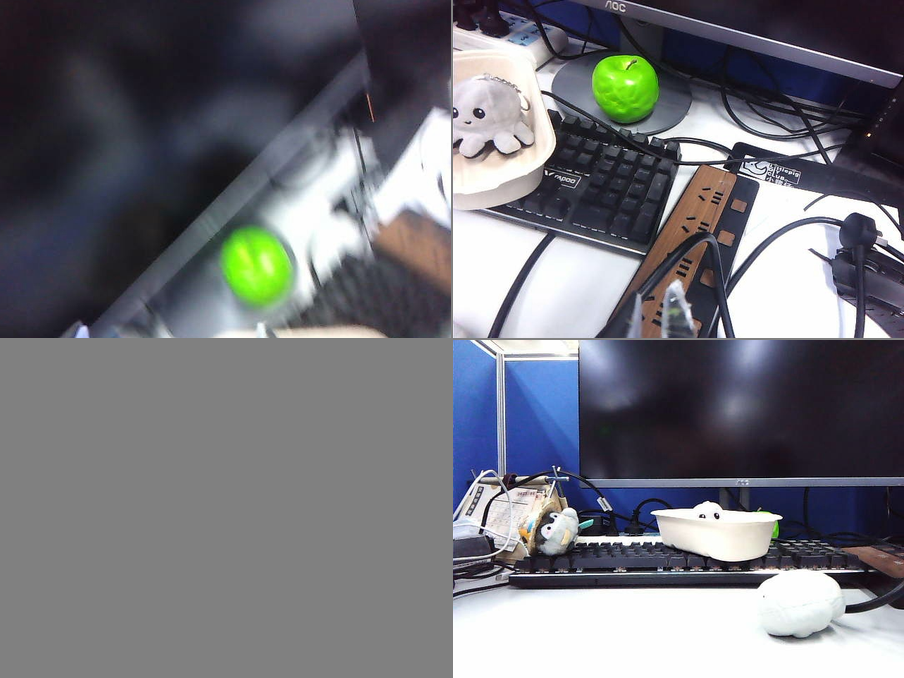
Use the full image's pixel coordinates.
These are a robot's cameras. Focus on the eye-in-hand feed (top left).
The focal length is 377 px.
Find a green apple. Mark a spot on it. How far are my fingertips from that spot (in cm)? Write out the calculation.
Where the fingertips would meet: at (170, 329), depth ≈ 9.5 cm
Green apple: at (258, 266), depth ≈ 43.9 cm
Forward = object depth - fingertip depth = 43.9 - 9.5 = 34.4 cm
Right of the fingertips ≈ 6.8 cm
Down from the fingertips ≈ 6.6 cm
Distance = sqrt(forward^2 + right^2 + down^2) = sqrt(34.4^2 + 6.8^2 + 6.6^2) = 35.7 cm
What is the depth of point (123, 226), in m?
0.362
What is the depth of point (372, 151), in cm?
60.5
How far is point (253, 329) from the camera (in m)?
0.465
